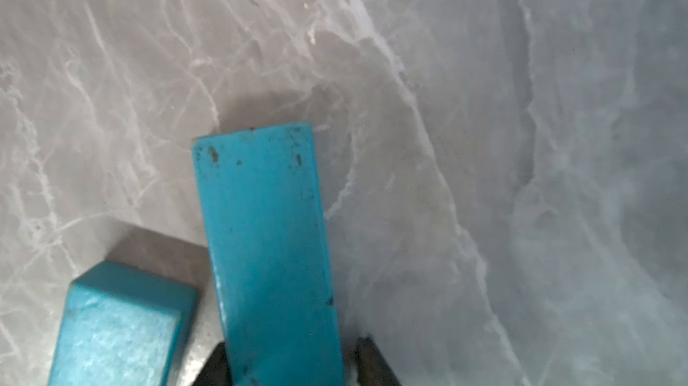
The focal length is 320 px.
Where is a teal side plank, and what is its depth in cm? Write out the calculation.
Pixel: (254, 166)
Edge pixels: (220, 310), (332, 294)
Span in pixels = sqrt((332 - 220)^2 + (310 - 294)^2) = 113 px
Physical span ≈ 2.7 cm
Depth = focal length * physical span / span in pixels = 320 * 2.7 / 113 = 7.6 cm
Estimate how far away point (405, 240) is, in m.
0.098
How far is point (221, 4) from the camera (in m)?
0.091
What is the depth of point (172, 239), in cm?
9.7
